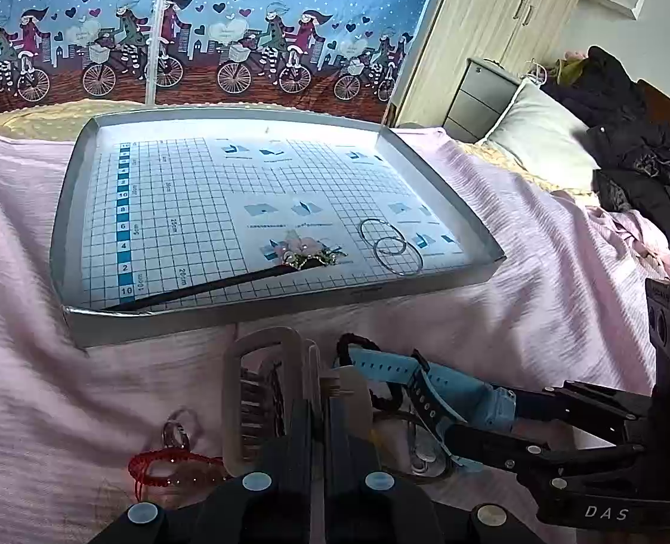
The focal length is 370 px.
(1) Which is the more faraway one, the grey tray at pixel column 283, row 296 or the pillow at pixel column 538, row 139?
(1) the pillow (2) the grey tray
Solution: 1
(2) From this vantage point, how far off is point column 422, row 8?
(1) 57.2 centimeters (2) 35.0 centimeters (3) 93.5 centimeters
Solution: 3
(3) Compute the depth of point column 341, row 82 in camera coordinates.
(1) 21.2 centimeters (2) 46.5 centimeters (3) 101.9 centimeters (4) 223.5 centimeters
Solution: 3
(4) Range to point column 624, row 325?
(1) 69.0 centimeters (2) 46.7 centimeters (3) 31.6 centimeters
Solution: 3
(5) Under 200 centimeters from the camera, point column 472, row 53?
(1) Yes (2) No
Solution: 1
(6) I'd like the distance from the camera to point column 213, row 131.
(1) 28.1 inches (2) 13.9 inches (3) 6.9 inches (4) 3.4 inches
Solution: 2
